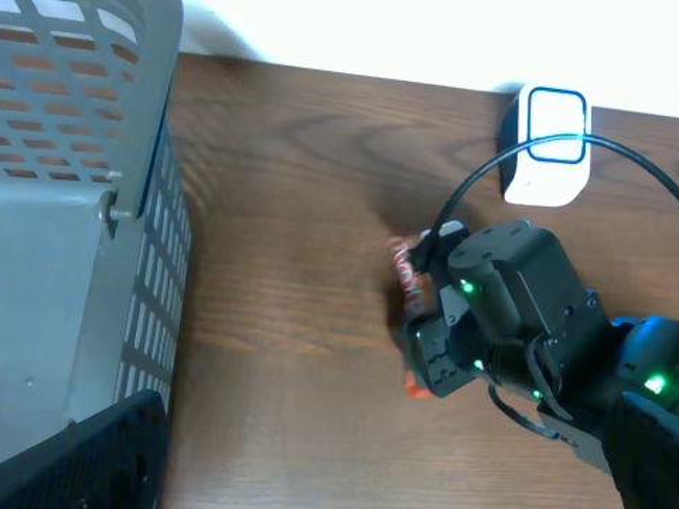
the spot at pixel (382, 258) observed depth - 50.6 centimeters.
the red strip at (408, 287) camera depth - 40.9 centimeters.
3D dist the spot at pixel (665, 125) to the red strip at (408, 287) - 49.7 centimeters.
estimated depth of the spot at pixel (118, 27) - 31.6 centimeters.
